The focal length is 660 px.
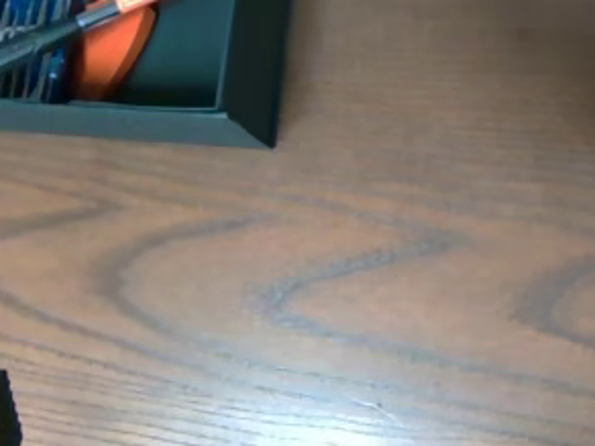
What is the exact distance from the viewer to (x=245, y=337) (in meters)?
0.362

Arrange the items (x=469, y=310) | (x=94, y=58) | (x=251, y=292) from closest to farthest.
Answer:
(x=469, y=310) → (x=251, y=292) → (x=94, y=58)

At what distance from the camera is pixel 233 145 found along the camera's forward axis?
36.7 centimetres

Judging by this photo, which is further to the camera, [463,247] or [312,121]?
[312,121]

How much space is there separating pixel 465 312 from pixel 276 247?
0.106m

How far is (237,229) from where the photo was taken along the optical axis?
37.0 cm

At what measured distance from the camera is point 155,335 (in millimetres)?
374

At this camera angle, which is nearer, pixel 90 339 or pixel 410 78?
pixel 410 78

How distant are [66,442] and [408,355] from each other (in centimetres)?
19.6

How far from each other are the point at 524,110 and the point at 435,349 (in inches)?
5.25

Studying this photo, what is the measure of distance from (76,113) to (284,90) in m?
0.115

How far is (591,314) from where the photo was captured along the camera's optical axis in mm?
323

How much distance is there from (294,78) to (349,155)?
56 mm

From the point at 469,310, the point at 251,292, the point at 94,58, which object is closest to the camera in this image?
the point at 469,310

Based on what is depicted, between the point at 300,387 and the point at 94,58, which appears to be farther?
the point at 94,58

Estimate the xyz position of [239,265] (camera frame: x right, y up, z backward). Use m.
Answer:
(-0.031, -0.023, -0.367)

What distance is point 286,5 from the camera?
371 millimetres

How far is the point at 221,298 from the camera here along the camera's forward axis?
0.367 meters

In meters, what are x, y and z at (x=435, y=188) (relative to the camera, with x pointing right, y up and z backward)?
(0.073, 0.019, -0.348)

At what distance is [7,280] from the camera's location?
399mm

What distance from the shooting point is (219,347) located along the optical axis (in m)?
0.364

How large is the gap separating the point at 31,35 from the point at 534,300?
0.989 feet

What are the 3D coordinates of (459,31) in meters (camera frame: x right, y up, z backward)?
(0.089, 0.106, -0.355)
